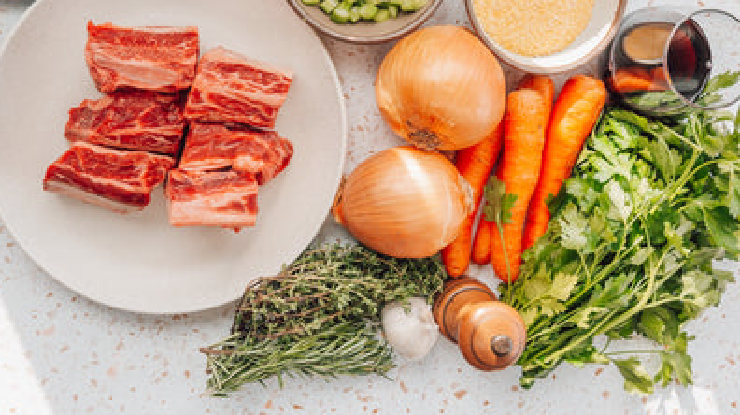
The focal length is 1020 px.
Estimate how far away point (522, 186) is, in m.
0.789
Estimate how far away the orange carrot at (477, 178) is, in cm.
80.1
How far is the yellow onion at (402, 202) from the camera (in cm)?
74.8
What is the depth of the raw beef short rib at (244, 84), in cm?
76.0
